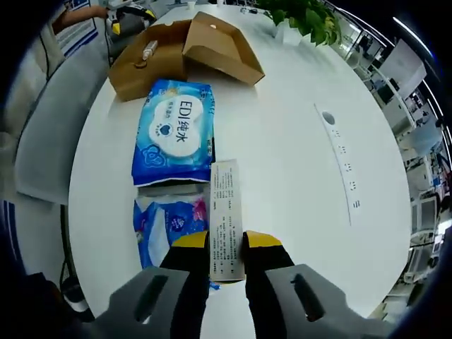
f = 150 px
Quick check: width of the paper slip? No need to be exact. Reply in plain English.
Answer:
That'd be about 1in.
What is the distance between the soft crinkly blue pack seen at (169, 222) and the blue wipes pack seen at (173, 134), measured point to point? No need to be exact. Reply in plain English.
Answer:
~4in
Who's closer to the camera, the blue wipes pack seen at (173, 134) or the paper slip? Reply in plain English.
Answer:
The paper slip is closest.
